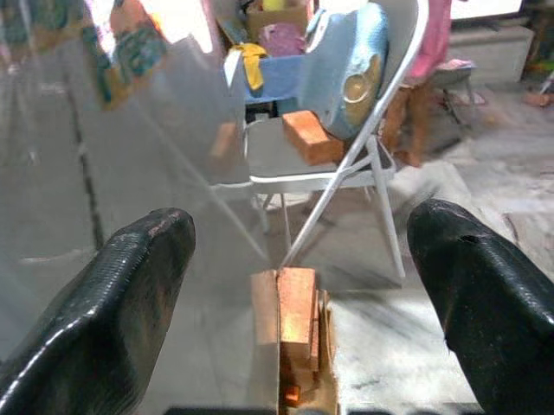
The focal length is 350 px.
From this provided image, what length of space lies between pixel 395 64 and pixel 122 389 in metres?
0.727

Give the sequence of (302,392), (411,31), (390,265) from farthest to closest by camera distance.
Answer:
(390,265), (302,392), (411,31)

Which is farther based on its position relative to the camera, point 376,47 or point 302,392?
point 302,392

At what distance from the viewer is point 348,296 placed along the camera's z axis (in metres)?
1.019

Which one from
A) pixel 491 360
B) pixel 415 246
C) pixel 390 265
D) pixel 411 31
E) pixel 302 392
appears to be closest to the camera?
pixel 491 360

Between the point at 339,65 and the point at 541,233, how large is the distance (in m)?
0.891

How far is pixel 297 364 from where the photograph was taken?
77.7cm

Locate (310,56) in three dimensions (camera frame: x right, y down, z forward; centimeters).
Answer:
(8.2, -41.6, 97.3)

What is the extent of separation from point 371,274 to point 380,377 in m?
0.316

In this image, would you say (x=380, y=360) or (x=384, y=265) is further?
(x=384, y=265)

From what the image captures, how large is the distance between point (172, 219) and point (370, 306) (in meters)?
0.979

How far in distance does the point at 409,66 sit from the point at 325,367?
0.668m

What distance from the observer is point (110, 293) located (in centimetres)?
6.1

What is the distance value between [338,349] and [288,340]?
0.235 m

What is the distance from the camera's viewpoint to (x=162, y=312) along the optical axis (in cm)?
7.8

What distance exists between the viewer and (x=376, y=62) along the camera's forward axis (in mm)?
676

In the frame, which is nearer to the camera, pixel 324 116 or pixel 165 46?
pixel 165 46

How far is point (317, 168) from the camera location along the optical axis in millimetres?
842

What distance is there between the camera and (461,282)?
74 mm

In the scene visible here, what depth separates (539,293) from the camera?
0.060 m

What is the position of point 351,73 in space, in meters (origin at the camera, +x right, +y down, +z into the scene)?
(0.137, -0.260, 0.685)

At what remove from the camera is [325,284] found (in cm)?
106.7

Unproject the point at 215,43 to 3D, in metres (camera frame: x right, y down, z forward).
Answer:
(-0.088, -0.222, 0.477)
